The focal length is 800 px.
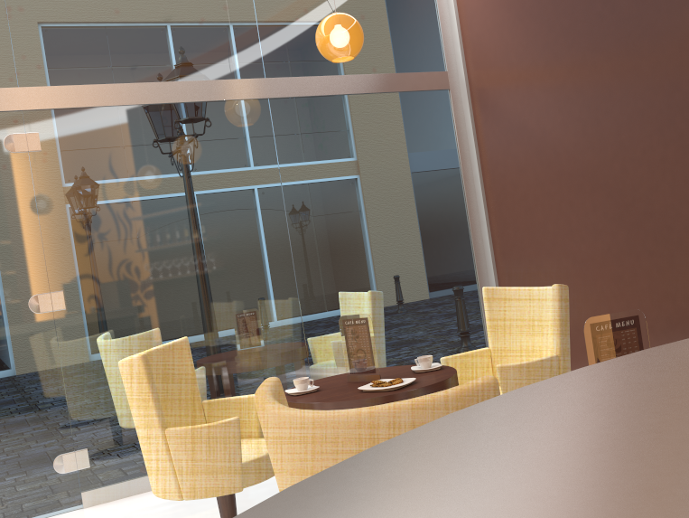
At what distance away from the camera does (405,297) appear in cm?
607

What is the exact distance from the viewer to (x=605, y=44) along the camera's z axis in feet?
16.4

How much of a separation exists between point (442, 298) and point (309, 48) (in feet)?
7.01

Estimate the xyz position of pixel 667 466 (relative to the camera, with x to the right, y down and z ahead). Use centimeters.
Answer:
(25, 16, 62)

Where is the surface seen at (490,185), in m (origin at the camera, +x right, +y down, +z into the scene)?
(1.15, -0.57, 6.27)

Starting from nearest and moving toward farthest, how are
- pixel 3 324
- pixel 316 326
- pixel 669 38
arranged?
pixel 669 38, pixel 3 324, pixel 316 326

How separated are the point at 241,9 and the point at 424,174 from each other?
1826mm

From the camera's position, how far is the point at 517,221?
6.03 m

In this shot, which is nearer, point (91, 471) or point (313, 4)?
point (91, 471)

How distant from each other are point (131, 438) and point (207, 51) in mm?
2637

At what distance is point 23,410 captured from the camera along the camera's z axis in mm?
4875

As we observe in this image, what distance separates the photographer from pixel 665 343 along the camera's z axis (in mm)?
4881

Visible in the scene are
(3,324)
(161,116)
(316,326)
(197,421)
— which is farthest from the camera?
(316,326)

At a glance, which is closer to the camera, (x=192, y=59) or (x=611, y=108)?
(x=611, y=108)

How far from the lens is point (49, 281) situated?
499 cm

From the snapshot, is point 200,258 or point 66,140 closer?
point 66,140

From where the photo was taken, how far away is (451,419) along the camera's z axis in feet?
2.95

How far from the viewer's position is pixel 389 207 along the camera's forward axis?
607 cm

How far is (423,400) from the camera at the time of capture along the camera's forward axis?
5.24 feet

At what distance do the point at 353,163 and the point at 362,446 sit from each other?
4.46 m

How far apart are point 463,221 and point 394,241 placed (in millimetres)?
659

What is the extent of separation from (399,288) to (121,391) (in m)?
2.16

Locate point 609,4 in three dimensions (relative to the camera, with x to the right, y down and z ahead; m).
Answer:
(1.63, -1.56, 4.93)
